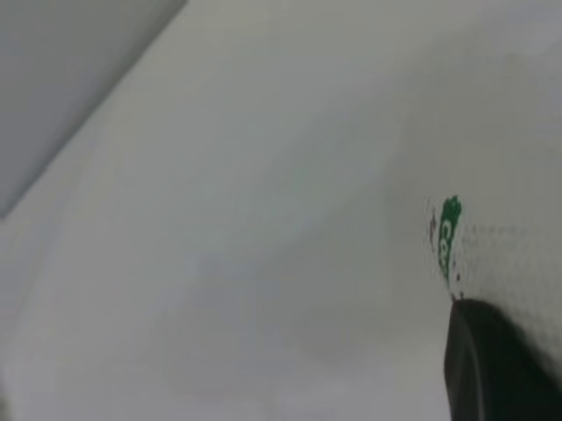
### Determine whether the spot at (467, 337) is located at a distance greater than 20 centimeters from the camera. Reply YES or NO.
NO

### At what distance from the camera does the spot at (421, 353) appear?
25.8 centimeters

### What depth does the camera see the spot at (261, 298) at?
32.1 centimeters

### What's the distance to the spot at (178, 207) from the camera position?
36.5 centimeters

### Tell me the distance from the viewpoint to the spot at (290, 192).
30.4 centimeters

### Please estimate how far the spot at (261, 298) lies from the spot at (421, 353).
10.3 centimeters

